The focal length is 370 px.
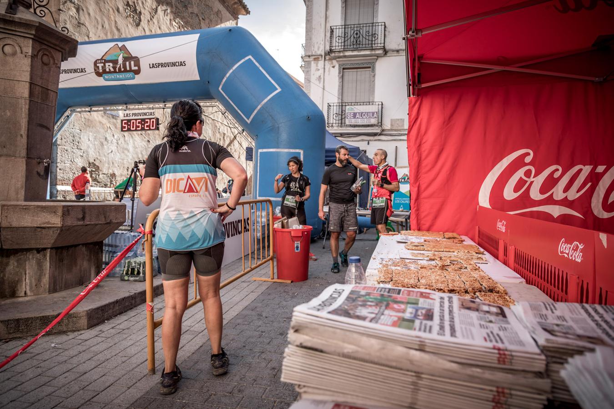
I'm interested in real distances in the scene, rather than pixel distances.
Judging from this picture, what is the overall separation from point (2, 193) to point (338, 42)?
21931mm

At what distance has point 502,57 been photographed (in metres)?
4.54

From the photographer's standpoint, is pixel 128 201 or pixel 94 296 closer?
pixel 94 296

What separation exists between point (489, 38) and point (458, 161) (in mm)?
1787

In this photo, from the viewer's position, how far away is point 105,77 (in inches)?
467

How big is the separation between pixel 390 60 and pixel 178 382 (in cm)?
2294

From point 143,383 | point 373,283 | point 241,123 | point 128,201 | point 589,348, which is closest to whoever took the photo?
point 589,348

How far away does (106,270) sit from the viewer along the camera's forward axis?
11.1ft

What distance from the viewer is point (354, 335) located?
1022 mm

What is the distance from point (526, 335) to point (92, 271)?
543 centimetres

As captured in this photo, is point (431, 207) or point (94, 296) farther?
point (431, 207)

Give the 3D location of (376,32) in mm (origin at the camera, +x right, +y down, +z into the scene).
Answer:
(4264, -10612, 22500)

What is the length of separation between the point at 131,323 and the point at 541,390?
14.5ft

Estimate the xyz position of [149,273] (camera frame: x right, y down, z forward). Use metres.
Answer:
(-1.41, 0.62, 3.28)

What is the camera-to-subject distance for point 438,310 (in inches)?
47.8

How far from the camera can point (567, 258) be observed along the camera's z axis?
2.15 m

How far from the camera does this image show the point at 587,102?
4.74m

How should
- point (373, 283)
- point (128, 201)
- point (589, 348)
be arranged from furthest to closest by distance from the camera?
point (128, 201)
point (373, 283)
point (589, 348)

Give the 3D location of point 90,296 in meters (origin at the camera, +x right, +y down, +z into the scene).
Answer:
(-2.71, 1.15, 4.58)

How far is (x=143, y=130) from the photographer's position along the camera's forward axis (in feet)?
39.5

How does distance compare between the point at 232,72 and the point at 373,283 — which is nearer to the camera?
the point at 373,283

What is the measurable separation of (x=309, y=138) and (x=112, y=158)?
1398 centimetres

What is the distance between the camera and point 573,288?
2051mm
